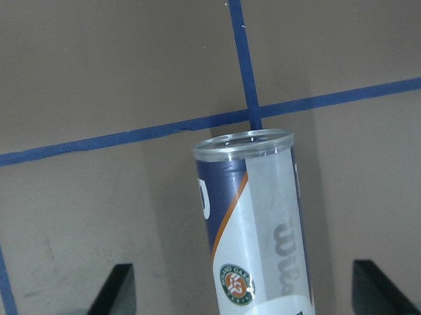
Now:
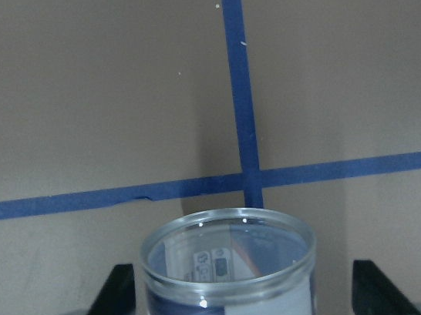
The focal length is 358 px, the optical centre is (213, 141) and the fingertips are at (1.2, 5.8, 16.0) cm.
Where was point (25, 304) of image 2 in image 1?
[114, 204]
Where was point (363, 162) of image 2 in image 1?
[324, 97]
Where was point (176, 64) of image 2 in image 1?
[202, 41]
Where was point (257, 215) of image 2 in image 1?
[260, 133]
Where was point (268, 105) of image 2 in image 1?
[261, 64]
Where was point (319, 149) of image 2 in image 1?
[295, 90]
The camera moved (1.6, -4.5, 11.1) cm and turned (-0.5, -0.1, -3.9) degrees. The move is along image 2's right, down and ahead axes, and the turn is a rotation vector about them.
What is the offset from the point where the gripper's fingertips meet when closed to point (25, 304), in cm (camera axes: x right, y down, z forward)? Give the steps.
In image 1: (114, 204)
Lens distortion: small
Corrected for the turn = (114, 204) rotated by (0.5, 0.1, 3.9) degrees = (111, 194)
Shift in y = 194 − 304 = -110 px
Pixels from centre = 194 − 141 = 53 px
Depth = (focal length × move down − pixels from centre × move ahead) / shift = (358 × (-4.5) − 53 × 11.1) / (-110) = (-1611 − 588.3) / (-110) = -2199.3 / (-110) = 20.0 cm
Right of the camera = (x − centre x) × depth / focal length = (25 − 213) × 20.0 / 358 = -10.5 cm
Down from the camera = (y − centre y) × depth / focal length = (304 − 141) × 20.0 / 358 = 9.1 cm
Offset = (right, down, depth) − fingertips = (-10.5, 9.1, 20.0) − (1.2, 5.8, 16.0) = (-11.7, 3.3, 4.0) cm
Between the fingers? no
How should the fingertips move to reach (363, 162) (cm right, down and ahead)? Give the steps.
In image 1: (324, 97)
Lens distortion: small
Corrected for the turn = (324, 97) rotated by (0.5, 0.1, 3.9) degrees = (328, 101)
Shift in y = 101 − 162 = -61 px
Pixels from centre = 101 − 141 = -40 px
Depth = (focal length × move down − pixels from centre × move ahead) / shift = (358 × (-4.5) − (-40) × 11.1) / (-61) = (-1611 − (-444)) / (-61) = -1167 / (-61) = 19.1 cm
Right of the camera = (x − centre x) × depth / focal length = (363 − 213) × 19.1 / 358 = 8.0 cm
Down from the camera = (y − centre y) × depth / focal length = (162 − 141) × 19.1 / 358 = 1.1 cm
Offset = (right, down, depth) − fingertips = (8.0, 1.1, 19.1) − (1.2, 5.8, 16.0) = (6.8, -4.7, 3.1) cm
Between the fingers? no
